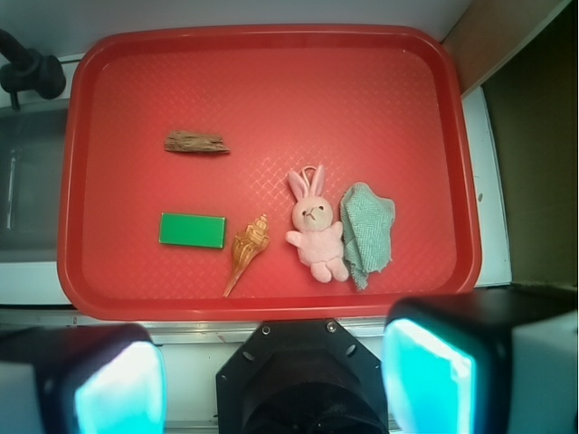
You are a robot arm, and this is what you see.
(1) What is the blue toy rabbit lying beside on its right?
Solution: The rabbit is pink; it's beside a greenish cloth.
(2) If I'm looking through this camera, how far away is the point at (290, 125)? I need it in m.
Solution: 0.303 metres
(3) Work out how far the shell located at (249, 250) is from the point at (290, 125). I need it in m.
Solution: 0.136 metres
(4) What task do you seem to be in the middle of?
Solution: I seem to be getting ready to pick up small items laid out on a tray.
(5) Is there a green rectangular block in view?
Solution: Yes, a green rectangular block is in view.
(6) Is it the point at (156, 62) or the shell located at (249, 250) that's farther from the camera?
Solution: The point at (156, 62)
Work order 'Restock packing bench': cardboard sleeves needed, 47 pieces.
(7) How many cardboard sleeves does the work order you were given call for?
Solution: 47 pieces
